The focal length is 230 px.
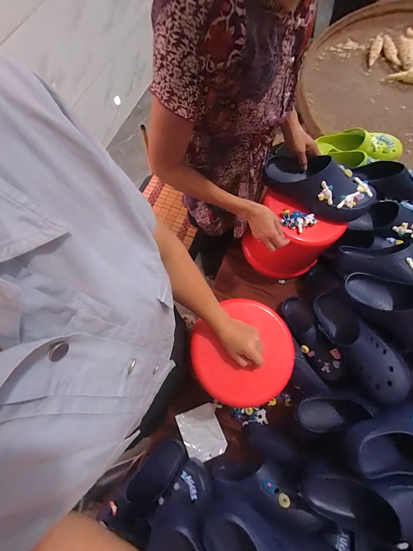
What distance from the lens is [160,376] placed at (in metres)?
0.335

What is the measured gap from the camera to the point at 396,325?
536 millimetres

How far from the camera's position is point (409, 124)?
3.388 ft

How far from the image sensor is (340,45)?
1172 mm

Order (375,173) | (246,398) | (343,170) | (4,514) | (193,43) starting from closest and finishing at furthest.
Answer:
(4,514), (193,43), (246,398), (343,170), (375,173)

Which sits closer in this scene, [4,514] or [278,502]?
[4,514]

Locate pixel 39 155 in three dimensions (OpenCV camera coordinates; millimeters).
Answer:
(-123, -89, 172)

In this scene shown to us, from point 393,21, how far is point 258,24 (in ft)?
5.317

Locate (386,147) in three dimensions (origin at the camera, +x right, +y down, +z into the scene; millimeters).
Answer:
(621, -444, 806)

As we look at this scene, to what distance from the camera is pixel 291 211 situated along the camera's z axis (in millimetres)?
650

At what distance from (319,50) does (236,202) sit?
4.023 feet

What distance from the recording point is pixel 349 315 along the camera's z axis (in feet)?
1.998

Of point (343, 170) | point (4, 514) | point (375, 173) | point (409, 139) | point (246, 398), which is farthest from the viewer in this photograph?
point (409, 139)

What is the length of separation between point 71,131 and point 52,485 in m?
0.279

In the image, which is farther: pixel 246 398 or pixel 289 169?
pixel 289 169

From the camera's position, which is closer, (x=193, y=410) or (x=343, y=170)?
(x=343, y=170)

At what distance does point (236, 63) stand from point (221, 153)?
0.641 feet

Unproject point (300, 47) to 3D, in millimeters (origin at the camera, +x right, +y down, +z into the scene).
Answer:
(165, -398, 408)

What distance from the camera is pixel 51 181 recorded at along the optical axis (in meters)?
0.180

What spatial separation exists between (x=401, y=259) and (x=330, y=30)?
4.236 ft

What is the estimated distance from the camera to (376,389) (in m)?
0.562

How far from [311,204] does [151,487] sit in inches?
34.82

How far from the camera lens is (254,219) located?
22.85 inches
